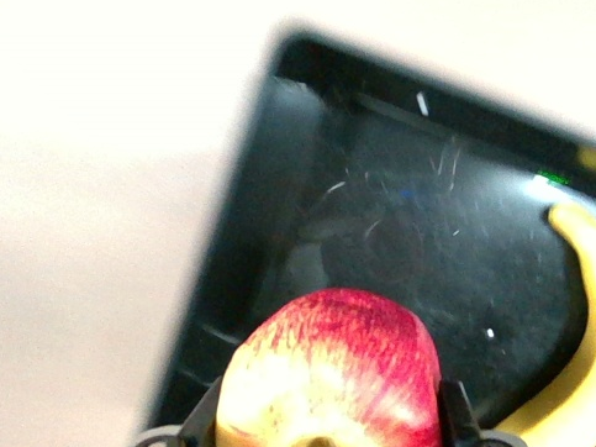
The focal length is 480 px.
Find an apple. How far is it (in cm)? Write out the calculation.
Position in the image: (331, 440)
Edge pixels: (217, 408), (437, 408)
Size in pixels = 437 - 217 = 220 px
Real size ≈ 5.8 cm
Distance = focal length × real size / size in pixels = 480 × 5.8 / 220 = 12.7 cm
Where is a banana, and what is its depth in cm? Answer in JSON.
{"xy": [575, 413], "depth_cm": 26.9}
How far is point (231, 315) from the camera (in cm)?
27.5
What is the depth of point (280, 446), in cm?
11.7
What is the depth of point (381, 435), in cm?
11.6
